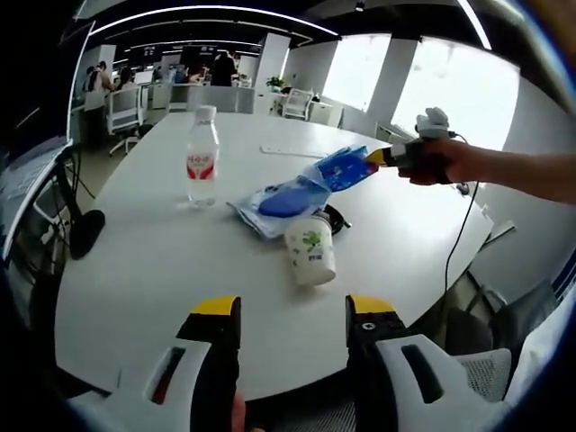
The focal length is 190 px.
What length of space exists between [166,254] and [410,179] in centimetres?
43.8

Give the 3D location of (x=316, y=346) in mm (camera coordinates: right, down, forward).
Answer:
(26, 152, 182)

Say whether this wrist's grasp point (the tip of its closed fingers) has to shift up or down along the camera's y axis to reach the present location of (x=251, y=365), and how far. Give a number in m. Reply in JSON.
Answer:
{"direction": "down", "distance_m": 0.107}

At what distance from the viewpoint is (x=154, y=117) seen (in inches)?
107.18

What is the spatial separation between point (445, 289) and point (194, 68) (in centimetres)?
288.9

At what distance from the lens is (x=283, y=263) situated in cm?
26.7

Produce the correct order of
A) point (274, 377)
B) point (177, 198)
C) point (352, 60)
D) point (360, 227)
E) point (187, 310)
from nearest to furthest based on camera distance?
point (274, 377)
point (187, 310)
point (177, 198)
point (360, 227)
point (352, 60)

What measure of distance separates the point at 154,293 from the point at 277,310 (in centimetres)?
15.7

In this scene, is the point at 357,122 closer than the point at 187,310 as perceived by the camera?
No

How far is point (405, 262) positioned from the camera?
329 millimetres

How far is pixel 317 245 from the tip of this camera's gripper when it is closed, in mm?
114

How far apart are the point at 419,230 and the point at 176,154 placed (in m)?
0.706

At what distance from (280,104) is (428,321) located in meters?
3.740

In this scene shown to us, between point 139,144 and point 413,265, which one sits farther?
point 139,144

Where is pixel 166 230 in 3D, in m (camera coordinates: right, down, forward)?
(-0.201, 0.025, 0.249)

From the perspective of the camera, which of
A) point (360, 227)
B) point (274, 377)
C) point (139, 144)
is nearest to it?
point (274, 377)

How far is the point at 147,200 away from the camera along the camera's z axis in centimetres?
28.3

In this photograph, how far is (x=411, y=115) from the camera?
2183 millimetres

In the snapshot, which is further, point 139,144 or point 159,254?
point 139,144

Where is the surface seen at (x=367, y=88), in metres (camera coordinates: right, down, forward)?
(1.392, -2.388, 2.827)

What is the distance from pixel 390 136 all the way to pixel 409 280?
240.4 centimetres

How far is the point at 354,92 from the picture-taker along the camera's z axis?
3120 millimetres

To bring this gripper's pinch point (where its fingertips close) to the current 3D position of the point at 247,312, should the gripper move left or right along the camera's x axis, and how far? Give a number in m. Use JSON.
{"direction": "left", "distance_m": 0.052}

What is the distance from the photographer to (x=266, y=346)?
0.170 metres

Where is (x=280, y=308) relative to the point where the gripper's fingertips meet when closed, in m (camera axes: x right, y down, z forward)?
(-0.014, 0.063, 0.088)

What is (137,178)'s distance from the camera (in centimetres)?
32.0

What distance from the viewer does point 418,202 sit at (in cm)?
59.1
